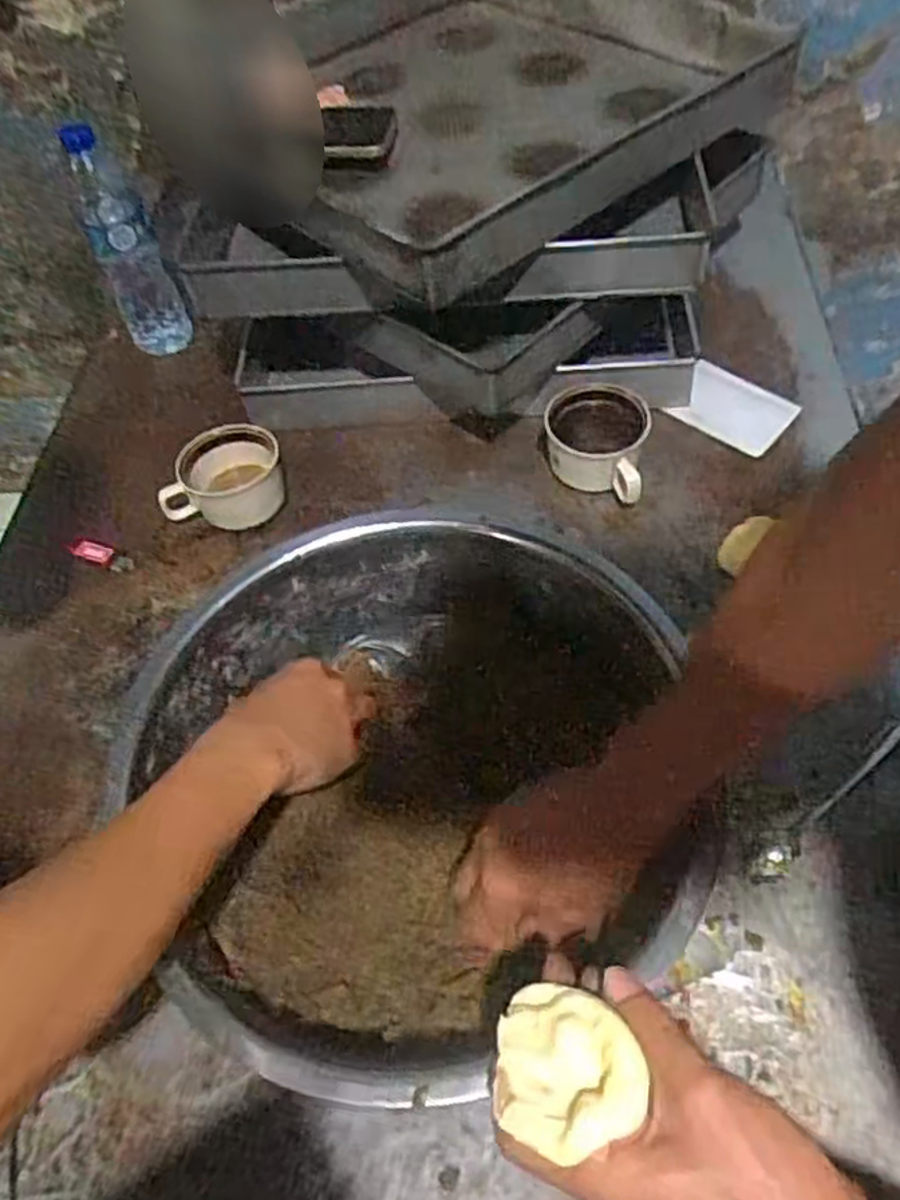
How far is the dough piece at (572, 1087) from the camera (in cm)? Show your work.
Edge pixels: (568, 985), (568, 1168)
Actual span ≈ 7.7 cm
Apparent span = 1168 - 985 = 183 px
Focal length ≈ 850 px
Depth = focal length × actual span / apparent span = 850 × 7.7 / 183 = 35.8 cm
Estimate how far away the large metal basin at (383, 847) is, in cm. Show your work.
Edge pixels: (136, 679), (672, 679)
Actual span ≈ 34.1 cm
Apparent span = 672 - 136 = 536 px
Depth = focal length × actual span / apparent span = 850 × 34.1 / 536 = 54.1 cm
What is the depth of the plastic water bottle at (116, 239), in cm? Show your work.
Edge pixels: (72, 122), (171, 355)
Actual span ≈ 26.9 cm
Apparent span = √((171 - 72)² + (355 - 122)²) = 253 px
Depth = focal length × actual span / apparent span = 850 × 26.9 / 253 = 90.4 cm
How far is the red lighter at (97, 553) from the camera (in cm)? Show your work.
Edge pixels: (70, 546), (134, 565)
Actual span ≈ 6.1 cm
Apparent span = √((134 - 70)² + (565 - 546)²) = 67 px
Depth = focal length × actual span / apparent span = 850 × 6.1 / 67 = 77.4 cm
